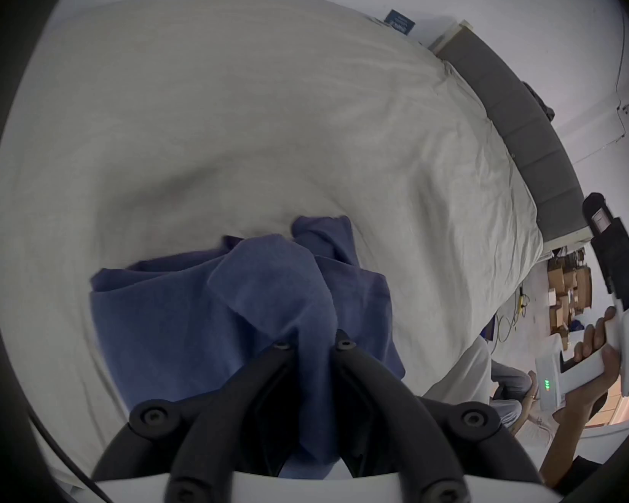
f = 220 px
Measured from the camera, the spot at (327,221) is 8.3 in away.
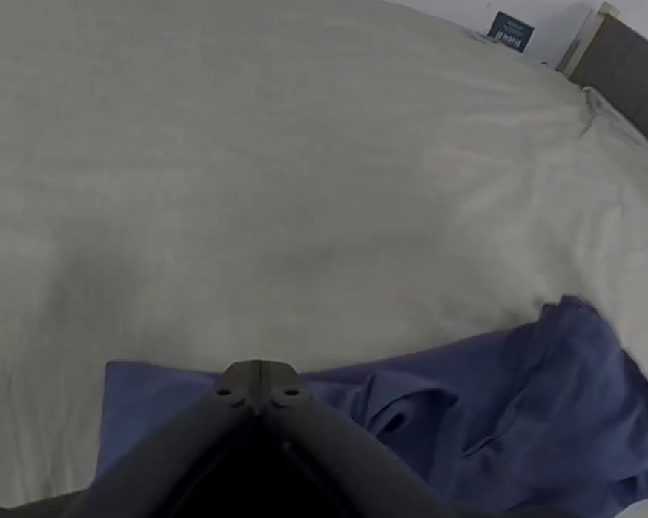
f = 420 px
Measured from the camera, the spot at (79,453) is 6.9 in away.
